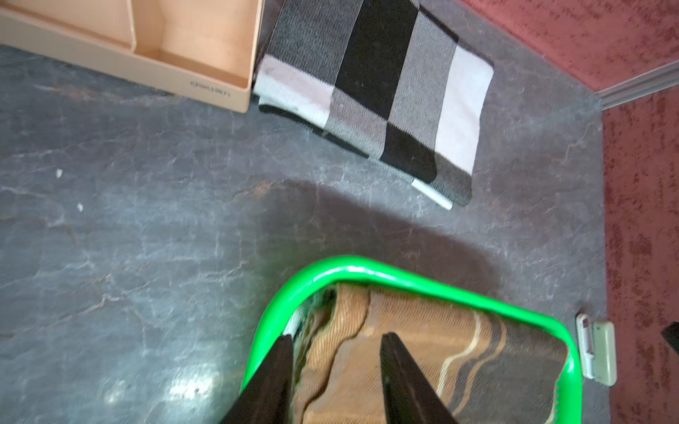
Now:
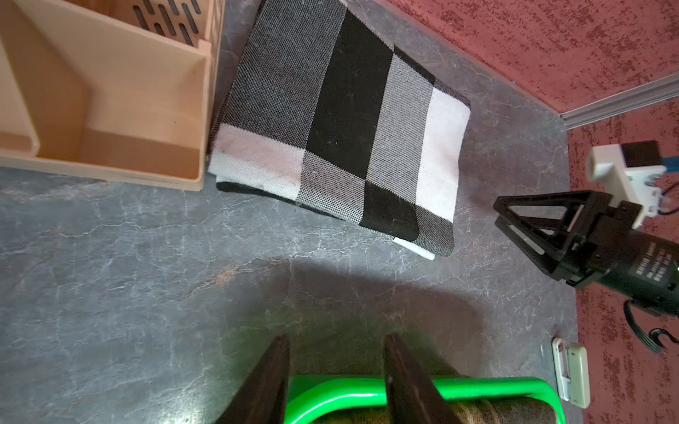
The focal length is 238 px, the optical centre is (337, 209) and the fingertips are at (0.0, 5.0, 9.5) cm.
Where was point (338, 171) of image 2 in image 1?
[363, 109]
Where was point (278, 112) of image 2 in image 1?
[313, 52]
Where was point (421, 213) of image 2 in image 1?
[439, 160]
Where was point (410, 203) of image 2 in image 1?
[429, 149]
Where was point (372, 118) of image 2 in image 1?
[396, 67]
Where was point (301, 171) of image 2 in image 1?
[330, 103]
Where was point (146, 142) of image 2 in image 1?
[205, 66]
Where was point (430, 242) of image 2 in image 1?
[447, 186]
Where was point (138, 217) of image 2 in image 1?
[196, 128]
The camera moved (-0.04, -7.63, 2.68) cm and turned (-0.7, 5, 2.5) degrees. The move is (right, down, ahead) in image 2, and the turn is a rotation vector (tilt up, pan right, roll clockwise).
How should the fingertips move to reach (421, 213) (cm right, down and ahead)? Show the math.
Match in image 1: (439, 160)
Lens distortion: small
Without the rotation = (439, 160) rotated by (0.7, -5, -2.5) degrees = (413, 155)
Disparity in y = 155 - 213 = -58 px
Pixels from centre = 155 - 209 = -54 px
Depth = (focal length · move down - pixels from centre · move ahead) / disparity = (238 · (-7.63) - (-54) · 2.68) / (-58) = (-1815.94 - (-144.72)) / (-58) = -1671.22 / (-58) = 28.8 cm
Right of the camera = (x - centre x) · depth / focal length = (421 - 337) · 28.8 / 238 = 10.2 cm
Down from the camera = (y - centre y) · depth / focal length = (213 - 209) · 28.8 / 238 = 0.5 cm
From the fingertips = (right, down, depth) - fingertips = (10.2, 0.5, 28.8) - (0.0, 5.0, 9.5) = (10.2, -4.5, 19.3) cm
Between the fingers? no
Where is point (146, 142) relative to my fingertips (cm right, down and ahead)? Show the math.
Match in image 1: (205, 66)
Lens distortion: small, but non-square pixels can throw off triangulation
Depth by eye ≈ 19.1 cm
Right of the camera ≈ -15.4 cm
Down from the camera ≈ -5.1 cm
From the fingertips = (right, down, depth) - fingertips = (-15.4, -5.1, 19.1) - (0.0, 5.0, 9.5) = (-15.4, -10.1, 9.6) cm
Between the fingers? no
